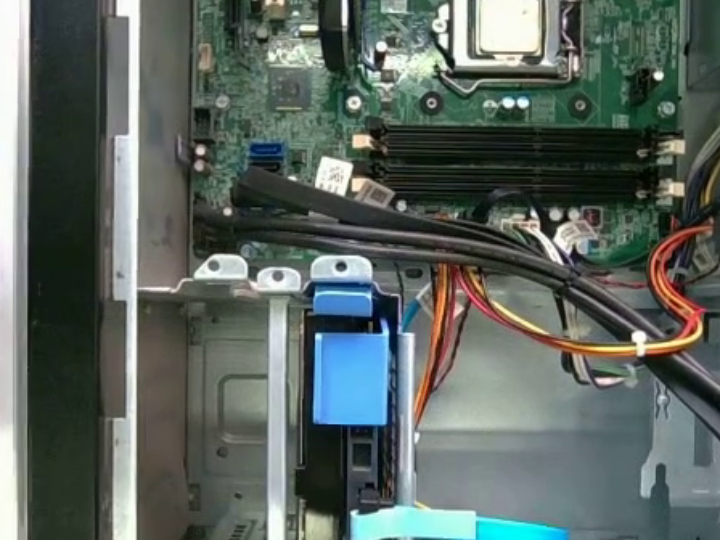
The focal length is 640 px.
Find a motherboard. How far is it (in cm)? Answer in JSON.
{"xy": [449, 71], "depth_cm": 31.7}
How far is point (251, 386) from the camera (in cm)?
33.5
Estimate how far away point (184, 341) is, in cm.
32.2
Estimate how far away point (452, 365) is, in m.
0.337
